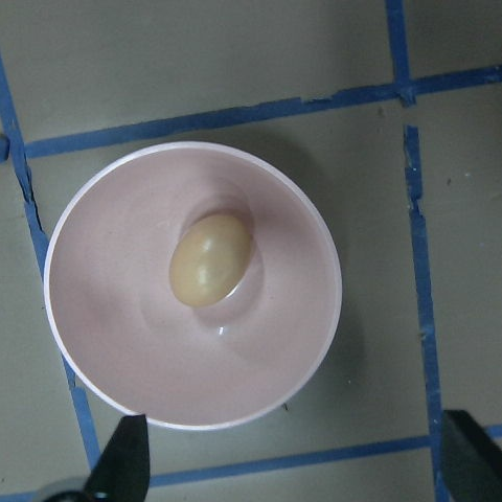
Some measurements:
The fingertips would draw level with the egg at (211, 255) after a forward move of 4.8 in.
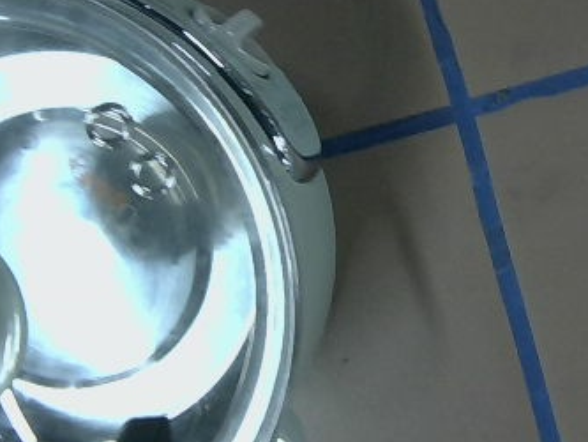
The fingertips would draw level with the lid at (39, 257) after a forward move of 8.9 in.
